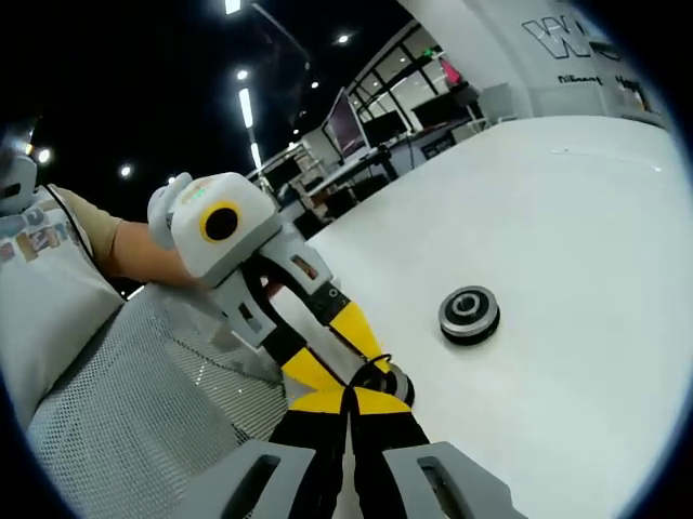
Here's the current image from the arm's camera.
Input: depth from camera for point (480,351)
Answer in inches. Leave out the unit.
Output: 5
Input: Which is nearest the camera out of point (405,231) and point (465,233)?
Output: point (465,233)
Input: Point (408,297) vs point (263,122), which is nearer the lens?
Output: point (408,297)
Input: Distance of point (481,196) relative to point (405,231), in inches? Leave out the unit.
Output: 5
Input: Could you estimate how far point (481,196) is from the camera, in inches? Leave out the unit.
Output: 11
Input: Compute the depth of point (269,348) in camera coordinates. Answer in inches. Leave out the unit.
Output: 5
